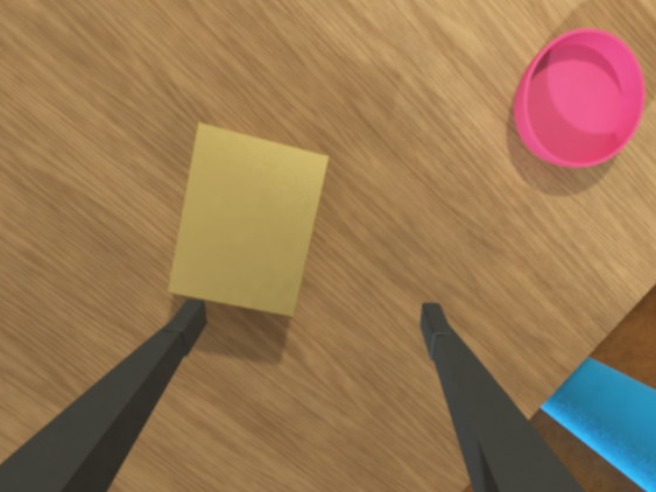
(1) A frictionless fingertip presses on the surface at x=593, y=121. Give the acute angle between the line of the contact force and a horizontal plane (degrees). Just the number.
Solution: 90
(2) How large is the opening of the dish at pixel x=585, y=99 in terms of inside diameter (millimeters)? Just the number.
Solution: 89
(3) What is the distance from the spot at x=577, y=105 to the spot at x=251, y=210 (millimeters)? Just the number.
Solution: 254
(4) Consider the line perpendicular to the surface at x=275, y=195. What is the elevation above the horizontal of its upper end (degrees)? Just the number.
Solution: 90
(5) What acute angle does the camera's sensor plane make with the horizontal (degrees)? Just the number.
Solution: 7
